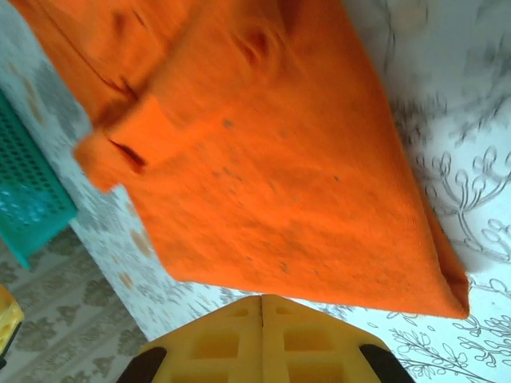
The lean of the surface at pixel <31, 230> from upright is 12°.
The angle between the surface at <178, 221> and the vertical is 86°.
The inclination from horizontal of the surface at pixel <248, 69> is 29°.
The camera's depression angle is 37°.
